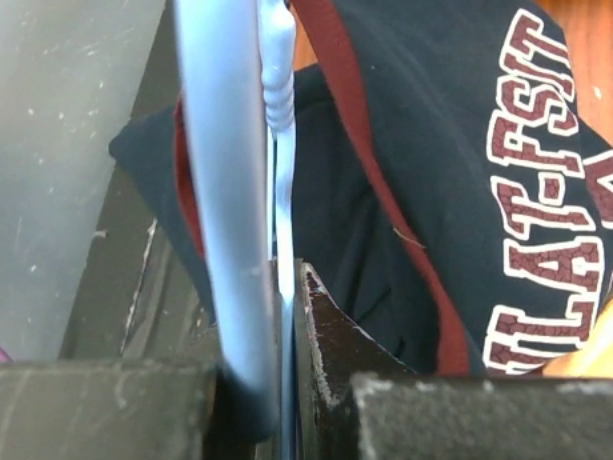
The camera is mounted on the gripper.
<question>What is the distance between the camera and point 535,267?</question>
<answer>236 mm</answer>
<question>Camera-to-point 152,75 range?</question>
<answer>423 mm</answer>
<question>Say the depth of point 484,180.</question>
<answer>232 mm</answer>
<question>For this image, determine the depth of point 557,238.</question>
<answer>245 mm</answer>
